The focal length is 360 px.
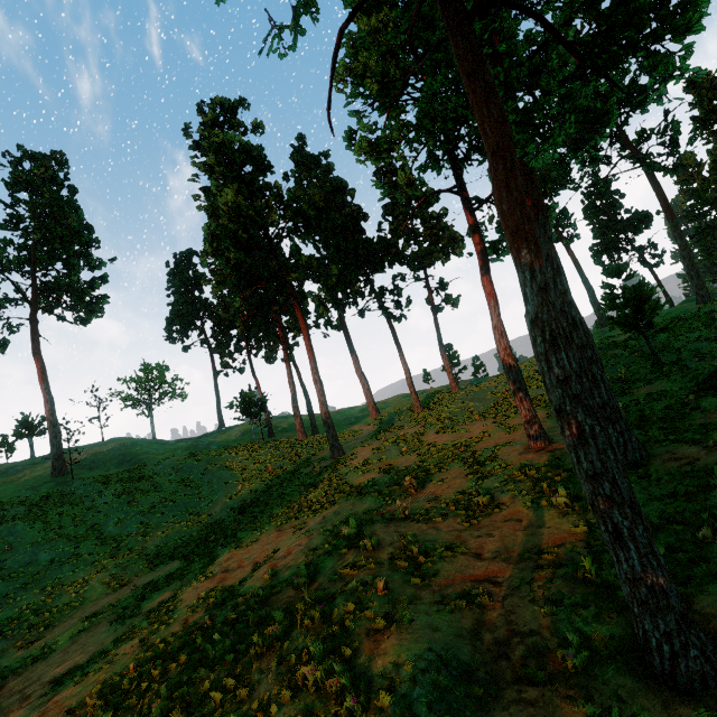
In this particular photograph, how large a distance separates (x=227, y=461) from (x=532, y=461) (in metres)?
25.1

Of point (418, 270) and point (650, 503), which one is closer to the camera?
point (650, 503)

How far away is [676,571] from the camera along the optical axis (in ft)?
21.1

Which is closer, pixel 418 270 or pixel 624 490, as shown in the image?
pixel 624 490

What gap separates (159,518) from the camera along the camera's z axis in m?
23.5

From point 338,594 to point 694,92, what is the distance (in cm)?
6214

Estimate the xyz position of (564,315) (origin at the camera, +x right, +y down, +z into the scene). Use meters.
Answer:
(6.30, -1.32, 10.98)

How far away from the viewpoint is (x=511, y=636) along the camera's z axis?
20.8 ft

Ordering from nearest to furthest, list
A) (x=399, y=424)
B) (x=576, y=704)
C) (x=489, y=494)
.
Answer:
(x=576, y=704)
(x=489, y=494)
(x=399, y=424)

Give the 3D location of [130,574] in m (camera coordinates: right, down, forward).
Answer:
(-12.27, 11.61, 19.30)

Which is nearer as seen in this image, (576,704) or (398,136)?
(576,704)

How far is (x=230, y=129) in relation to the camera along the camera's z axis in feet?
102

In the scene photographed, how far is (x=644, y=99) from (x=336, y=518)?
3857 cm

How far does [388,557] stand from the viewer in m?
9.91

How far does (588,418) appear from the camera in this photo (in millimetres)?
5199

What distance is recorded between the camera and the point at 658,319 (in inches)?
1237

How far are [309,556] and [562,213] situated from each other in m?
44.4

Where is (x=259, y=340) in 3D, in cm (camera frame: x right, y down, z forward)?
(-1190, -222, 4303)

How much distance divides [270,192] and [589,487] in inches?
968

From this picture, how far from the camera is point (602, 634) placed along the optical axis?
5770 millimetres

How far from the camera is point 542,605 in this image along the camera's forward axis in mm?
6844

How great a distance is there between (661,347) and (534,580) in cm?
2347

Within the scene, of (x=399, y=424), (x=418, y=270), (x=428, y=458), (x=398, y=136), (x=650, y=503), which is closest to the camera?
(x=650, y=503)
